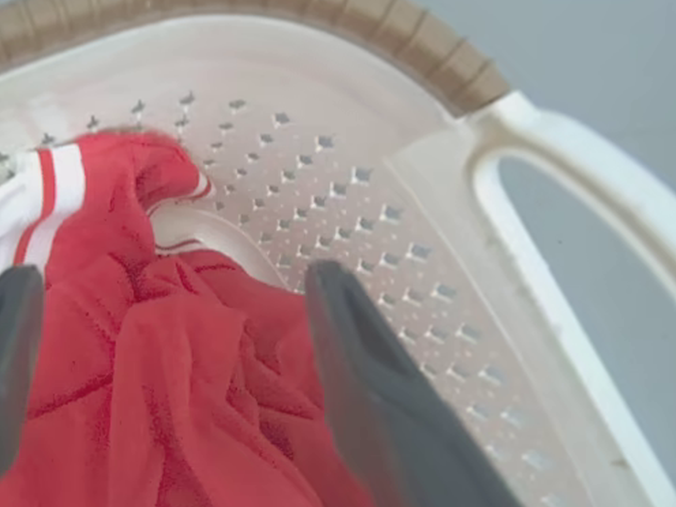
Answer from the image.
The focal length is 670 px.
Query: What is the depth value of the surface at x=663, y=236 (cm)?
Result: About 15.3 centimetres
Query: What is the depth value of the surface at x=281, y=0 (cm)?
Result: About 15.3 centimetres
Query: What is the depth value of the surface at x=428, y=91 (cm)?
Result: About 17.1 centimetres
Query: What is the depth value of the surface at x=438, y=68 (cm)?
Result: About 16.5 centimetres
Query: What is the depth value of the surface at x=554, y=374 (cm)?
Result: About 19.7 centimetres
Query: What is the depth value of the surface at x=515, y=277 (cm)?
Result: About 19.2 centimetres
